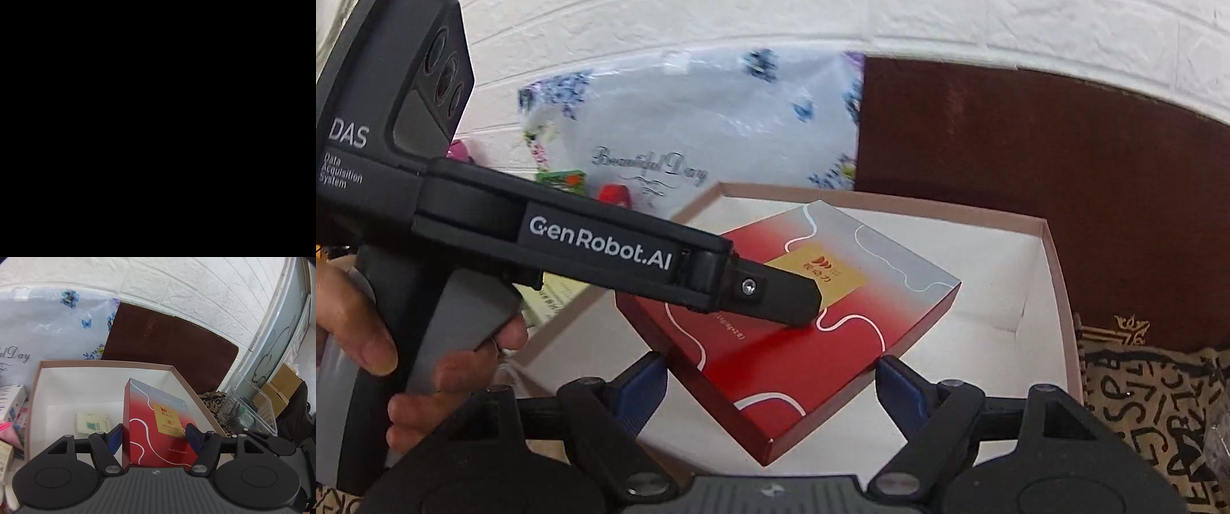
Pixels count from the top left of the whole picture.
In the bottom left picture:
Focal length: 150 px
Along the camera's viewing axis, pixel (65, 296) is 16.7 centimeters out.
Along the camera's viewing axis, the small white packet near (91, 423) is 27.4 centimeters out.
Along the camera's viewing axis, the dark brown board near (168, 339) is 32.7 centimeters out.
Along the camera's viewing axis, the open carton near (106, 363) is 27.2 centimeters out.
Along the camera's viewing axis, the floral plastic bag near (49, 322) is 18.0 centimeters out.
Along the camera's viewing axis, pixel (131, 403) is 14.2 centimeters out.
